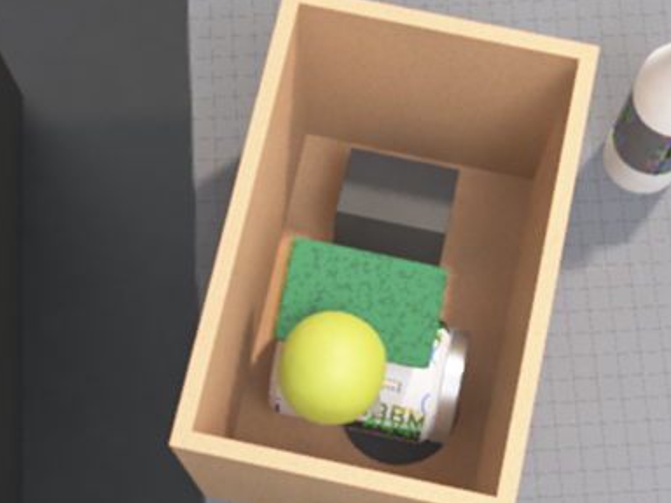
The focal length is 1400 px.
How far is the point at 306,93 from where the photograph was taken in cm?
102.1

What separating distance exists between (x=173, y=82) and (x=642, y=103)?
0.966 m

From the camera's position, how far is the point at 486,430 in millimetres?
1008

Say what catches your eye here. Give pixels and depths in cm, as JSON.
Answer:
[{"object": "sponge", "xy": [364, 296], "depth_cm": 89.2}]

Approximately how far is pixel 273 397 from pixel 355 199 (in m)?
0.154

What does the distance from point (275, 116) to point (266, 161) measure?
0.029 metres

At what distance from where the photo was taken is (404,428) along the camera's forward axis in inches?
37.72

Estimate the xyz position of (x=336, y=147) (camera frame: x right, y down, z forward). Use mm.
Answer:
(1, -81, 1092)

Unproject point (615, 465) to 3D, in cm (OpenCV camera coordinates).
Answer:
(20.5, 15.6, 101.9)

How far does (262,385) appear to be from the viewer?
1.035 metres

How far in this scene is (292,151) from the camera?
1.025m

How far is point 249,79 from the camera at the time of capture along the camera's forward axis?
111.2cm

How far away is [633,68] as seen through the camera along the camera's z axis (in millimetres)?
1114

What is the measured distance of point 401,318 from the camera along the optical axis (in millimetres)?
894
